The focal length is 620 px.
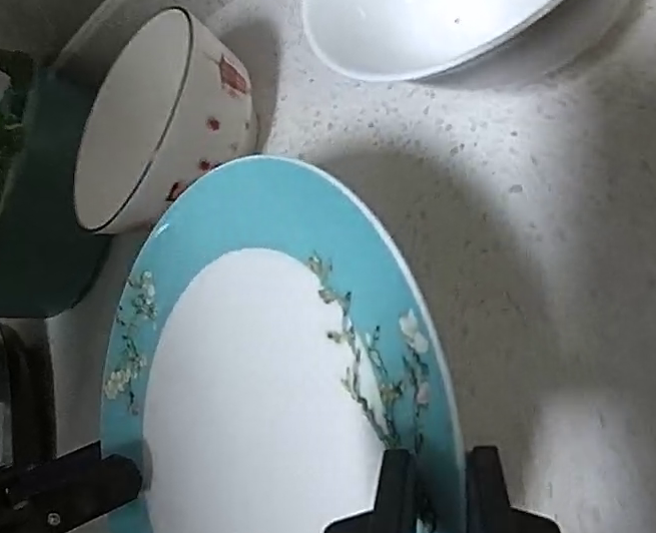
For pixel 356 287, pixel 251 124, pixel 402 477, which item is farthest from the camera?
pixel 251 124

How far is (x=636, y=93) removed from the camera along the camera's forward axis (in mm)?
166

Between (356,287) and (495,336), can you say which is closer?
(356,287)

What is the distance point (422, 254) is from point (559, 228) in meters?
0.052

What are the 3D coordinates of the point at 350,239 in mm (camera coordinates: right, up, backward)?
(5, 6, -147)

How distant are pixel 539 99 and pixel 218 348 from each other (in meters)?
0.134

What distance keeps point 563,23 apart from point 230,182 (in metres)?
0.107

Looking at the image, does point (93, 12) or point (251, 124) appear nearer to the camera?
point (251, 124)

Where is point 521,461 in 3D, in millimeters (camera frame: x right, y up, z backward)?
(56, -58, -168)

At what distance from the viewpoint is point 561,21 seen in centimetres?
13.8

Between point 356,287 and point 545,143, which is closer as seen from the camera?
point 356,287

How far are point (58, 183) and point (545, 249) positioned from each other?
0.302 metres

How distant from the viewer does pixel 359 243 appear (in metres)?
0.143

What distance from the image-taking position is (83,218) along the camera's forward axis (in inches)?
11.41

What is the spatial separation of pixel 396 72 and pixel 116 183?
0.634 feet

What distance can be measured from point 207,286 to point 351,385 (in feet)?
0.264

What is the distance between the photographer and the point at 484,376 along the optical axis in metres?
0.184

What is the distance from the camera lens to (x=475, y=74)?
0.515 feet

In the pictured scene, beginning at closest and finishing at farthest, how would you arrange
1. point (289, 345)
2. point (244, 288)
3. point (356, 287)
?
1. point (356, 287)
2. point (289, 345)
3. point (244, 288)

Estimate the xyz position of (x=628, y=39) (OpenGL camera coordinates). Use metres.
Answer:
(0.094, 0.076, -0.172)

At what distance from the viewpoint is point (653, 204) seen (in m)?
0.156

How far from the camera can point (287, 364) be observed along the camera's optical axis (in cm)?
16.7

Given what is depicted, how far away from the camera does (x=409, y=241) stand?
218 mm
